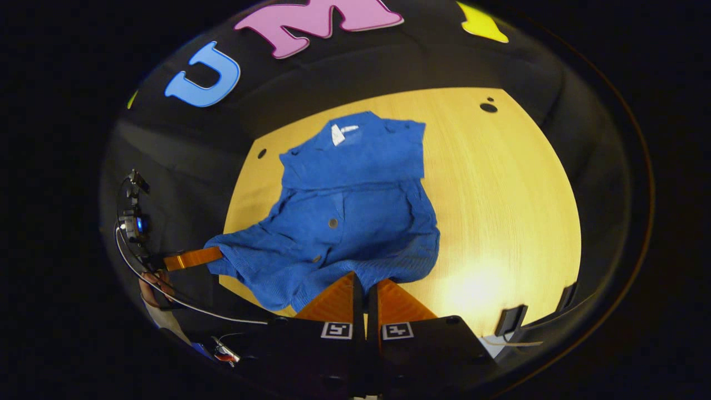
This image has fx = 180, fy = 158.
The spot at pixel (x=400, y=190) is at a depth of 342 mm.
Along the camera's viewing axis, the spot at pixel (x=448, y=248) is 274 mm out.
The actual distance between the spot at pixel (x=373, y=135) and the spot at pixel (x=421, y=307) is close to 435 mm.
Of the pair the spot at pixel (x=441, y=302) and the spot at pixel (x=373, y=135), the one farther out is the spot at pixel (x=373, y=135).
